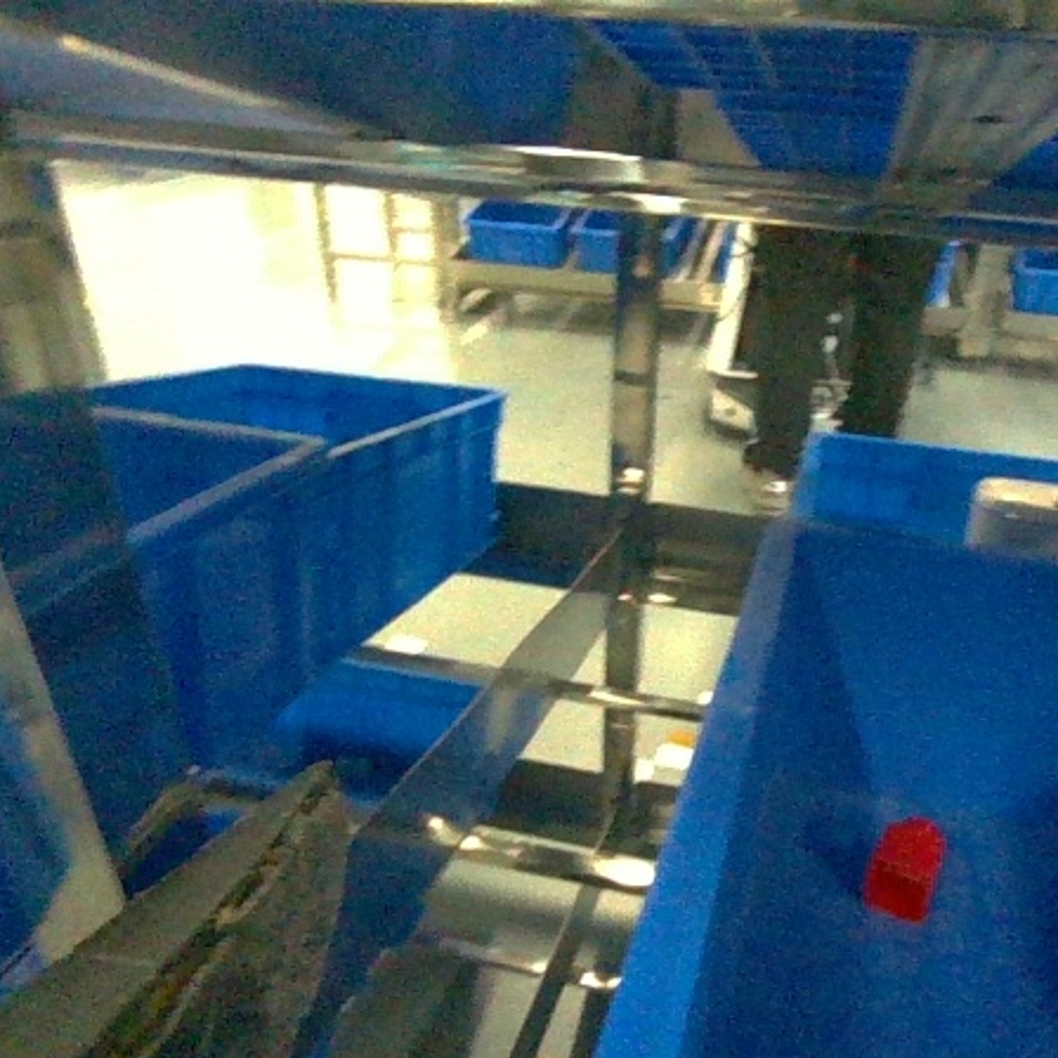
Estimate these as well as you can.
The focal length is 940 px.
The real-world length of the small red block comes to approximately 2in.
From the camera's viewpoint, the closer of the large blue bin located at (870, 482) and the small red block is the small red block.
